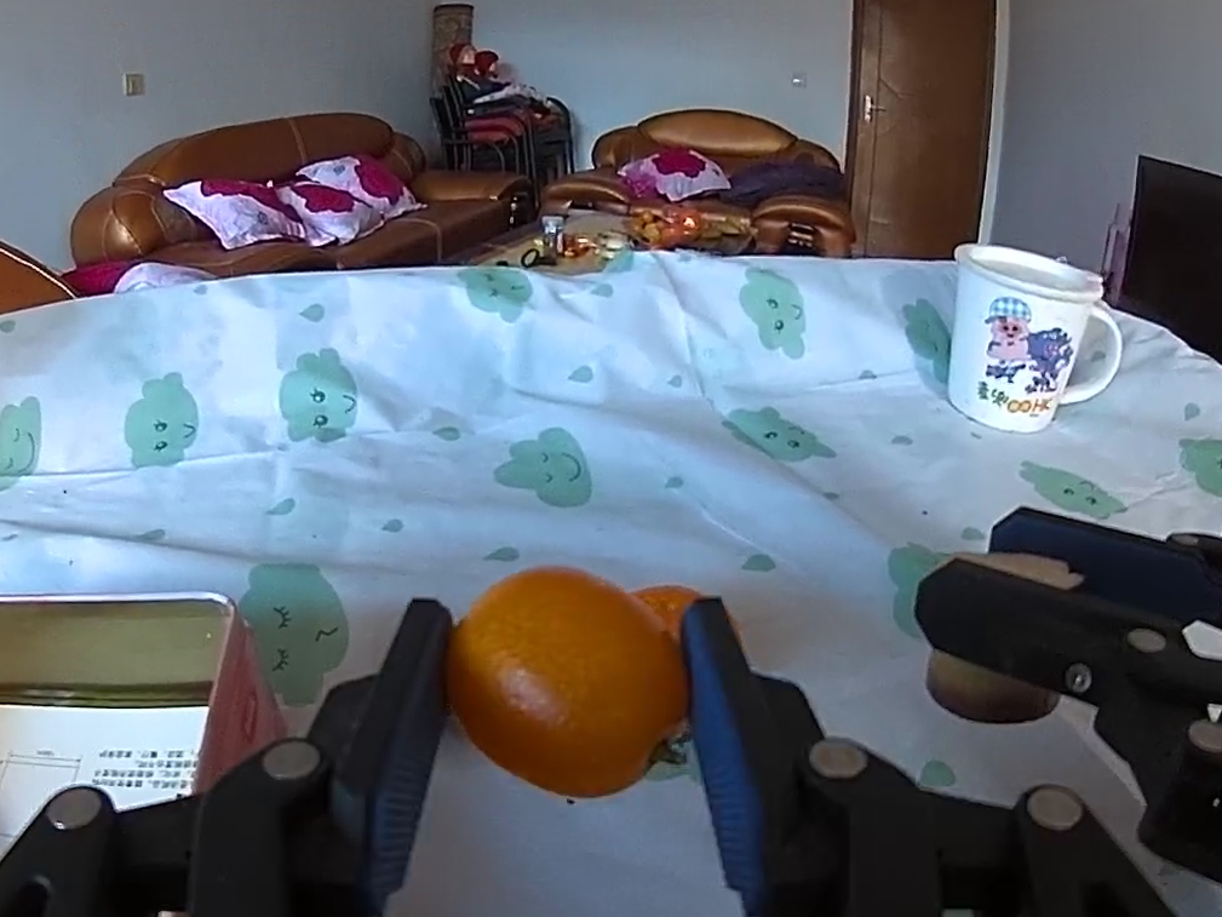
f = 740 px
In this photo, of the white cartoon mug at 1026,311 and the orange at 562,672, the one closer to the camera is the orange.
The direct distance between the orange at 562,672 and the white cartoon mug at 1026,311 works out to 15 inches.
